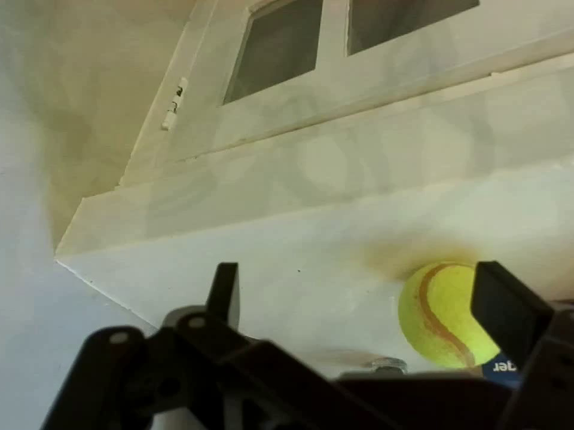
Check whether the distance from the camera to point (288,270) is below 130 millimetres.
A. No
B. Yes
A. No
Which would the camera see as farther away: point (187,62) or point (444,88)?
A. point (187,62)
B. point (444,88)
A. point (187,62)
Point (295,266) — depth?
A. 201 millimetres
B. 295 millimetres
B. 295 millimetres
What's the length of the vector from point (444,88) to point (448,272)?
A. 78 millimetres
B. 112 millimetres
B. 112 millimetres
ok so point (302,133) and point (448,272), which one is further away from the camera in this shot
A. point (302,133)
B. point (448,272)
A. point (302,133)
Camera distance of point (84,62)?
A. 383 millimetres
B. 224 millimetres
A. 383 millimetres
